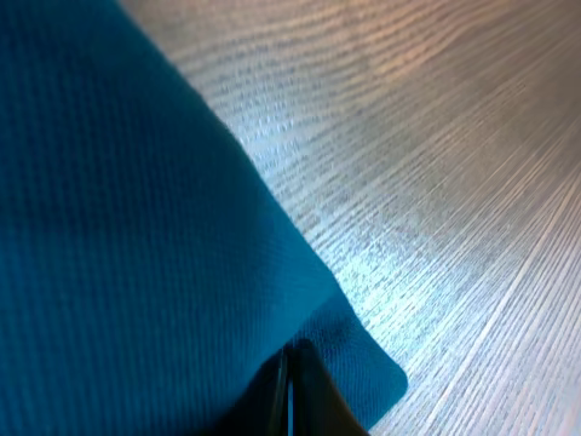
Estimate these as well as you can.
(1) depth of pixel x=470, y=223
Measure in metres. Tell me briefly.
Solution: I'd estimate 0.177 m.
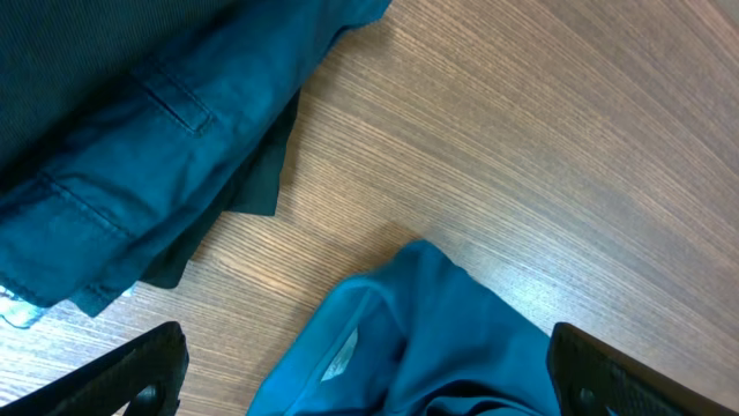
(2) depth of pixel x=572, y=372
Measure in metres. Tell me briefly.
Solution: I'd estimate 0.085 m.
